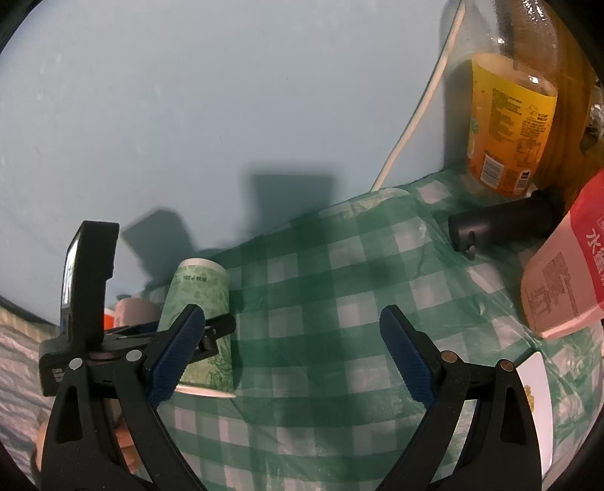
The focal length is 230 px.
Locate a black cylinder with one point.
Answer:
(498, 223)

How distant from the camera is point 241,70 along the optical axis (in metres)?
0.127

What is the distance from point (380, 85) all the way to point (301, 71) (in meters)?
0.067

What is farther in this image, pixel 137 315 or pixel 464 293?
pixel 137 315

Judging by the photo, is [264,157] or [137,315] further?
[137,315]

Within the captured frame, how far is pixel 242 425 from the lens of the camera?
0.174m

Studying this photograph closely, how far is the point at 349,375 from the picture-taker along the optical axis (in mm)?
169

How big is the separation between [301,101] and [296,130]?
0.026 m

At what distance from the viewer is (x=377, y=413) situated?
14.3 cm

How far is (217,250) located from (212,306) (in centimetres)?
10.5

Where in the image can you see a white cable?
(414,123)

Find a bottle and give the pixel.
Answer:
(510, 125)

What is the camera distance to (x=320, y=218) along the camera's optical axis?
25.6 centimetres

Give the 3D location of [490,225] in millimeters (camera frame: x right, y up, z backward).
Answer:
(175, 18, -151)

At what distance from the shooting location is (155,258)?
272 millimetres

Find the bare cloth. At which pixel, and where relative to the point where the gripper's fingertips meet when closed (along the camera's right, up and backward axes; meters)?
(321, 302), offset (0.025, -0.017, -0.085)

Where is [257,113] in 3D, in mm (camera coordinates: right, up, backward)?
(-27, 102, -158)

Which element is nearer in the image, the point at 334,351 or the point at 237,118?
the point at 237,118

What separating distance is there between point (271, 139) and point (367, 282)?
0.498 feet

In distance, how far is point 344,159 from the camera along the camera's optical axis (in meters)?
0.208

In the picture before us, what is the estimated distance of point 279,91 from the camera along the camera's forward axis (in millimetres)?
146
